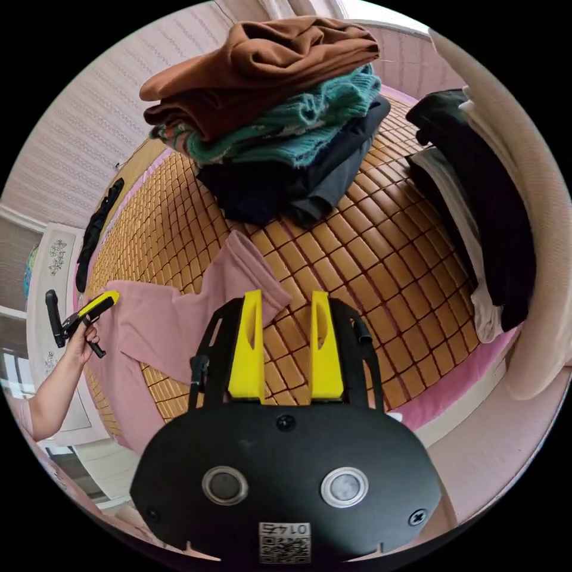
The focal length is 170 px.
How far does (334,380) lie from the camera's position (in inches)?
2.43

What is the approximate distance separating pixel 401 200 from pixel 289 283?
17.8cm

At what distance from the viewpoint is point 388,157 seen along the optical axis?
0.565 ft

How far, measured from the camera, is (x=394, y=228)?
16.0cm

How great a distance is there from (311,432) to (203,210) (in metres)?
0.32

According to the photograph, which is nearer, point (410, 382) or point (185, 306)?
point (410, 382)

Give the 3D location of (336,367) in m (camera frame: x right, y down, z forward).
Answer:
(0.023, 0.033, 0.067)

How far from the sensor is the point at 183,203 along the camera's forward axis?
279 mm

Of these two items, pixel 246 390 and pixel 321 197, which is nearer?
pixel 246 390

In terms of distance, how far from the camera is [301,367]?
17.0 cm

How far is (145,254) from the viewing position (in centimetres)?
29.9

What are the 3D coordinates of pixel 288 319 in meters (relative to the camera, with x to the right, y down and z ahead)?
(0.005, 0.031, 0.182)

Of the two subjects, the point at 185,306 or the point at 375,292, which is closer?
the point at 375,292

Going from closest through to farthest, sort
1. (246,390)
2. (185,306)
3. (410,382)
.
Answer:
1. (246,390)
2. (410,382)
3. (185,306)

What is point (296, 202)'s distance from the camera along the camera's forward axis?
0.581 feet

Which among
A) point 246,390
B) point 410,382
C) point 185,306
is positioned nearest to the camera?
point 246,390

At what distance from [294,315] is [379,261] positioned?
11.0 cm

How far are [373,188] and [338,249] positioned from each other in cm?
10.2

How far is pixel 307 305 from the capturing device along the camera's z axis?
17.9 cm

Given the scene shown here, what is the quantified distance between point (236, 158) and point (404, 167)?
23.4 centimetres

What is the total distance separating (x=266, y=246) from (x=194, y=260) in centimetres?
12.7

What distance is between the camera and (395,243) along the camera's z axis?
0.518 feet

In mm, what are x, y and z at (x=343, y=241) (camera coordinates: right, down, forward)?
(67, -57, 176)
